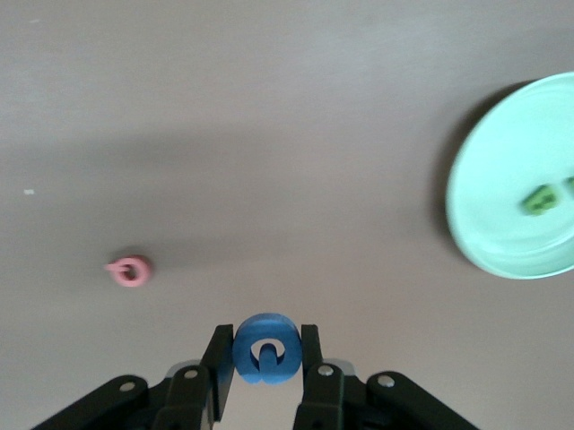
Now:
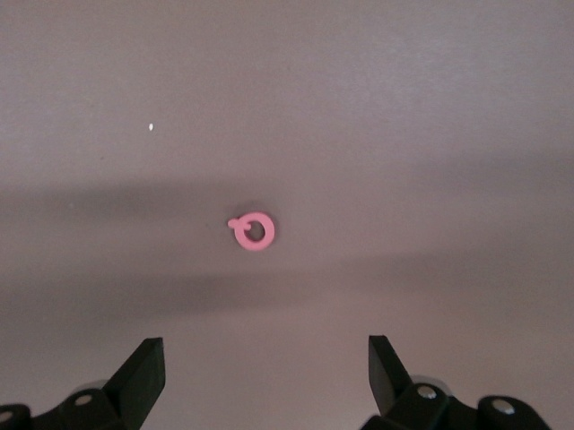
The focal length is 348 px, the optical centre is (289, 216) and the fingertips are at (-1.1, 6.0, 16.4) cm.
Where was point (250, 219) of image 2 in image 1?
[123, 263]
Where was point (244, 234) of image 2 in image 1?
[120, 275]
